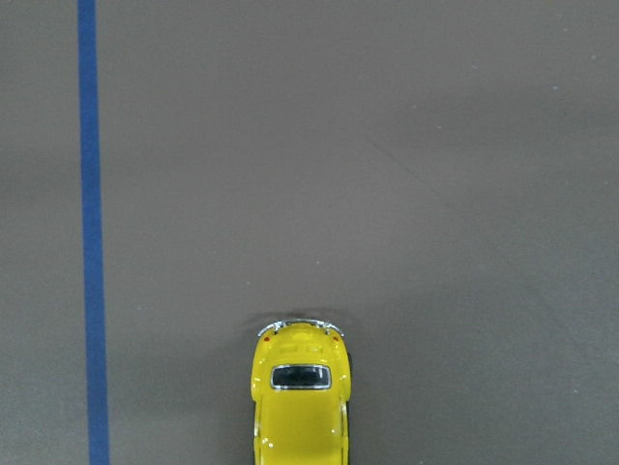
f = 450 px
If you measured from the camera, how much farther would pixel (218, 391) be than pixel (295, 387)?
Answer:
33 millimetres.
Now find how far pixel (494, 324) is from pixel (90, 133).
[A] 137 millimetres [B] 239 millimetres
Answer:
B
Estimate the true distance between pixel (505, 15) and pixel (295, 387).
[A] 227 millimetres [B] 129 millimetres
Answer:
A
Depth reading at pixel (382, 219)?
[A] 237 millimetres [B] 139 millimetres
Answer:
A
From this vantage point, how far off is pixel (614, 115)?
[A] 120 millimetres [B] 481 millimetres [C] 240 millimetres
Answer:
C
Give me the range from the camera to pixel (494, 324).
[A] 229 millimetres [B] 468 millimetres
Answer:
A
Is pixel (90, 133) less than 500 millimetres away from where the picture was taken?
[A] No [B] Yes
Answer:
B
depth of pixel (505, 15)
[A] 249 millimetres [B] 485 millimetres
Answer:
A
